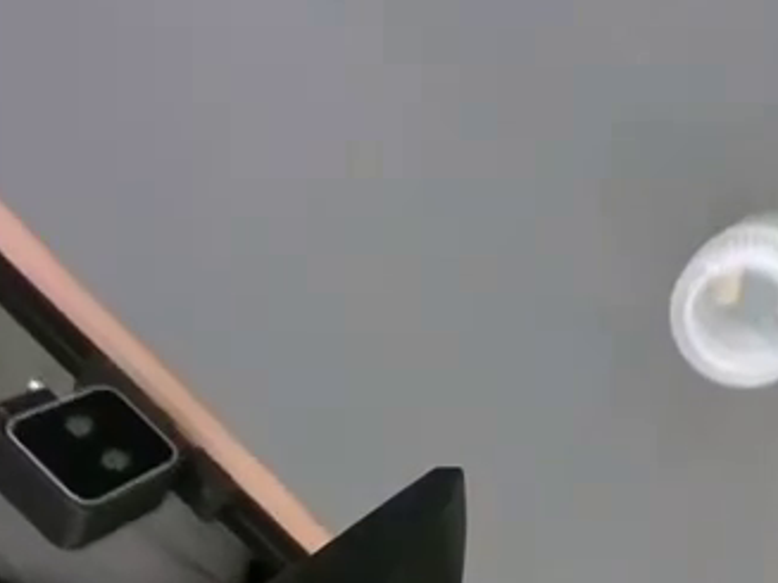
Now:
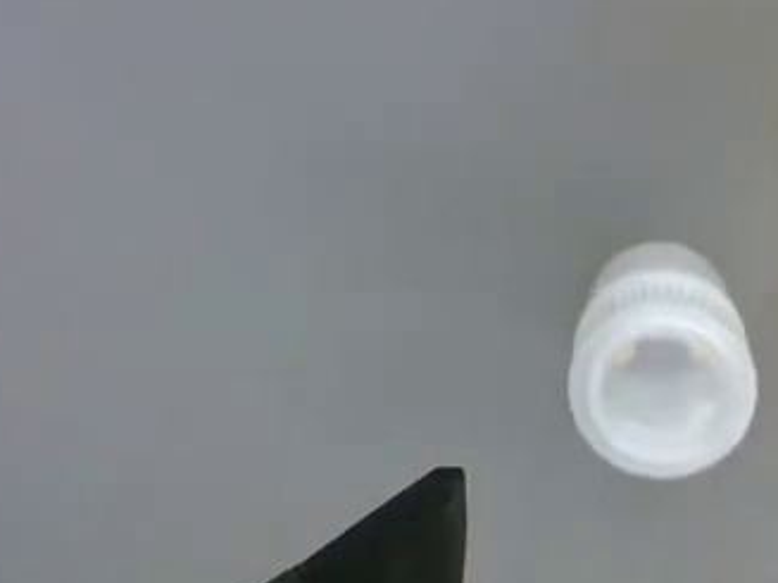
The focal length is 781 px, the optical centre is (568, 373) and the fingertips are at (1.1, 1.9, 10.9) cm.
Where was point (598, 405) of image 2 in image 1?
[693, 312]
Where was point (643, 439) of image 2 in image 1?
[720, 351]
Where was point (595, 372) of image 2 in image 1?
[701, 283]
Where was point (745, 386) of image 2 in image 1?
out of view
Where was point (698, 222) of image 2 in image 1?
out of view
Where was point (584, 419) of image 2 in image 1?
[677, 321]
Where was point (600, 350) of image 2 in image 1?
[711, 267]
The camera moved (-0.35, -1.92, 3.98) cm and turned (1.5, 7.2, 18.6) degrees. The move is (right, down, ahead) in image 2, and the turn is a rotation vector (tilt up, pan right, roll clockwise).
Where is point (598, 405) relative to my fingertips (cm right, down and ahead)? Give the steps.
Same point in image 1: (693, 312)
Lens distortion: small
With the camera's turn undone = (693, 312) rotated by (-1.5, -7.2, -18.6) degrees = (573, 312)
Shift in y = 312 - 405 = -93 px
Pixels from centre = 312 - 373 = -61 px
Depth = (focal length * move down - pixels from centre * move ahead) / shift = (781 * (-1.92) - (-61) * 3.98) / (-93) = (-1499.52 - (-242.78)) / (-93) = -1256.74 / (-93) = 13.5 cm
Right of the camera = (x - centre x) * depth / focal length = (598 - 568) * 13.5 / 781 = 0.5 cm
Down from the camera = (y - centre y) * depth / focal length = (405 - 373) * 13.5 / 781 = 0.6 cm
Offset = (right, down, depth) - fingertips = (0.5, 0.6, 13.5) - (1.1, 1.9, 10.9) = (-0.6, -1.3, 2.6) cm
Between the fingers? no
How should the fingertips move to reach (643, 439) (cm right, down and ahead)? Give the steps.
Same point in image 1: (720, 351)
Lens distortion: small
With the camera's turn undone = (720, 351) rotated by (-1.5, -7.2, -18.6) degrees = (610, 340)
Shift in y = 340 - 439 = -99 px
Pixels from centre = 340 - 373 = -33 px
Depth = (focal length * move down - pixels from centre * move ahead) / shift = (781 * (-1.92) - (-33) * 3.98) / (-99) = (-1499.52 - (-131.34)) / (-99) = -1368.18 / (-99) = 13.8 cm
Right of the camera = (x - centre x) * depth / focal length = (643 - 568) * 13.8 / 781 = 1.3 cm
Down from the camera = (y - centre y) * depth / focal length = (439 - 373) * 13.8 / 781 = 1.2 cm
Offset = (right, down, depth) - fingertips = (1.3, 1.2, 13.8) - (1.1, 1.9, 10.9) = (0.2, -0.7, 2.9) cm
Between the fingers? no
